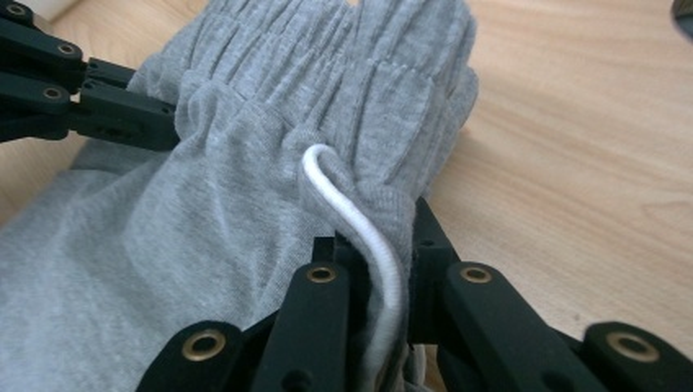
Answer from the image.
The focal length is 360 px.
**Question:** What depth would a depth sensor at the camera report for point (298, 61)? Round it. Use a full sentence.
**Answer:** Judging by eye, point (298, 61) is 12 cm from the camera.

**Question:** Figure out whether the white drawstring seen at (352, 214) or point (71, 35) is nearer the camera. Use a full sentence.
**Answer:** Looking at point (71, 35) and the white drawstring seen at (352, 214), what sits nearer the lens is the white drawstring seen at (352, 214).

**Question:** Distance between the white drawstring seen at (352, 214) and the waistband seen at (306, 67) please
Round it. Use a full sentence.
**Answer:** From the white drawstring seen at (352, 214) to the waistband seen at (306, 67) it is 6 cm.

